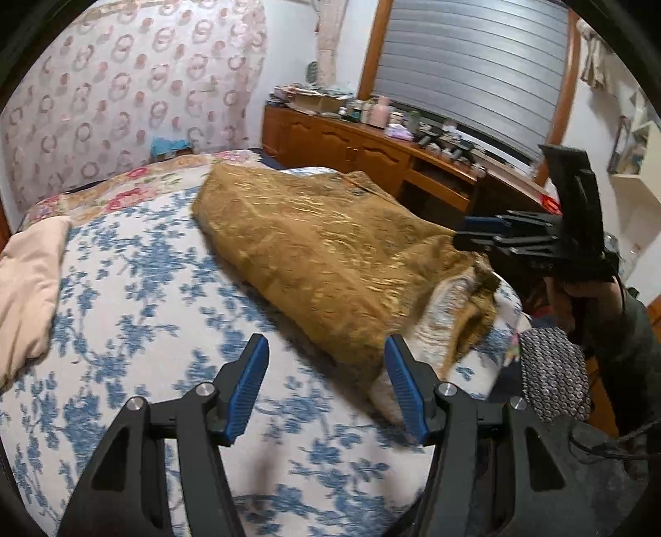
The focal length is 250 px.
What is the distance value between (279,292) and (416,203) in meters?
1.522

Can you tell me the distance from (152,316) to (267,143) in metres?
2.295

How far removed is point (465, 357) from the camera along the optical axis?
21.0cm

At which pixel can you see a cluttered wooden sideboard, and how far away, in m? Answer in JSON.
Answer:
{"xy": [372, 153], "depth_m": 1.347}

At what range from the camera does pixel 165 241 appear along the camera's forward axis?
25.2 centimetres

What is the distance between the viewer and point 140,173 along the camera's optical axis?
3.220 feet

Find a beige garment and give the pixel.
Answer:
[29, 281]

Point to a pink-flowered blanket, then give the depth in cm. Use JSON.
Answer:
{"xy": [124, 194], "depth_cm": 83.9}

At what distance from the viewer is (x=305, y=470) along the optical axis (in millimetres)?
122

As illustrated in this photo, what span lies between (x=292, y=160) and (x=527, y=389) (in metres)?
2.051

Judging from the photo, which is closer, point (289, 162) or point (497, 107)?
point (497, 107)

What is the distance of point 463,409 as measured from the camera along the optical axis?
62 mm

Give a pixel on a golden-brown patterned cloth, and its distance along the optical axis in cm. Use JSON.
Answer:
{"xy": [331, 244], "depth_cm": 19.9}

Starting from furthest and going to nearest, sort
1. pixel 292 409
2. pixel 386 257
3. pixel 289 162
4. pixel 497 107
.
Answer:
pixel 289 162 > pixel 497 107 > pixel 386 257 > pixel 292 409

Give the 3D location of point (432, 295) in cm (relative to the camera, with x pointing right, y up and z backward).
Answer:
(10.1, -2.0, -23.0)

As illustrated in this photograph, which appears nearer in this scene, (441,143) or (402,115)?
(441,143)

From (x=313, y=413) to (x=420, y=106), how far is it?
6.333 feet

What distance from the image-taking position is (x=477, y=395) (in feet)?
0.582

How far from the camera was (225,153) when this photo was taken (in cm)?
131.8

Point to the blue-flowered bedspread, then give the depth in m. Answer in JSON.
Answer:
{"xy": [145, 289], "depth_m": 0.197}

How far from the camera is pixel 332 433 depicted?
0.145 meters

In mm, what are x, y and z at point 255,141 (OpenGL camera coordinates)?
(-670, 1238, -2056)
